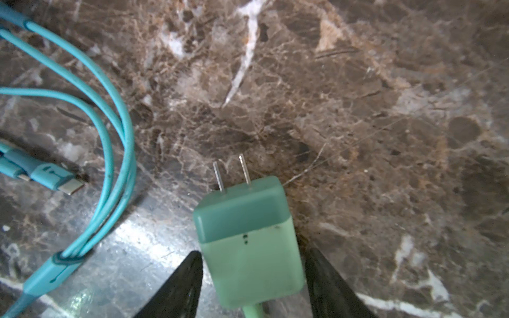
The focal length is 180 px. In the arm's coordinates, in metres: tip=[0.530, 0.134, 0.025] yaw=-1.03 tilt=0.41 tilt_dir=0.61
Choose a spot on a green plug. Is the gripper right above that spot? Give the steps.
Green plug: at (245, 234)
Going straight down, the gripper lands at: (252, 259)
Error right in the picture ≈ -0.002 m
Error up in the picture ≈ 0.022 m
Picture right, in the arm's axes = (cos(yaw), sin(yaw)) = (cos(-1.03), sin(-1.03)) = (0.515, -0.857)
Picture up, in the arm's axes = (-sin(yaw), cos(yaw)) = (0.857, 0.515)
Move = error right × picture right + error up × picture up = -0.002 × (0.515, -0.857) + 0.022 × (0.857, 0.515) = (0.018, 0.013) m
Target = tip + move = (0.530, 0.134) + (0.018, 0.013) = (0.548, 0.147) m
Distance to move = √(0.018² + 0.013²) = 0.022 m
Lined up (within 0.02 m)? 0.022 ≥ 0.02, so no
